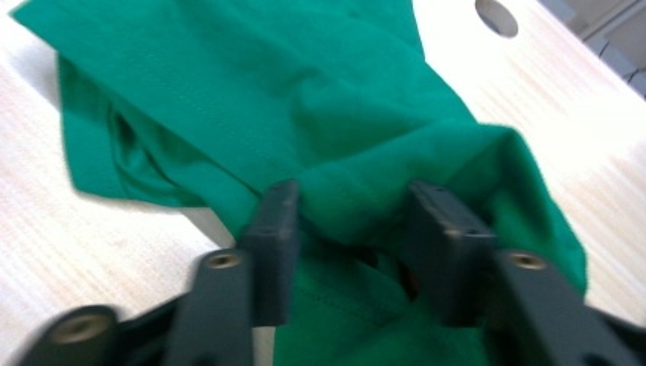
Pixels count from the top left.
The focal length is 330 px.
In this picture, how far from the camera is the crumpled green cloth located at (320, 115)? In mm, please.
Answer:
144
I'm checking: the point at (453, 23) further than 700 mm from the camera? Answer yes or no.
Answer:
no
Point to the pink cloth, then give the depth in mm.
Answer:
not found
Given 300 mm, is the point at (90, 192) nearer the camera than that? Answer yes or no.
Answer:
yes
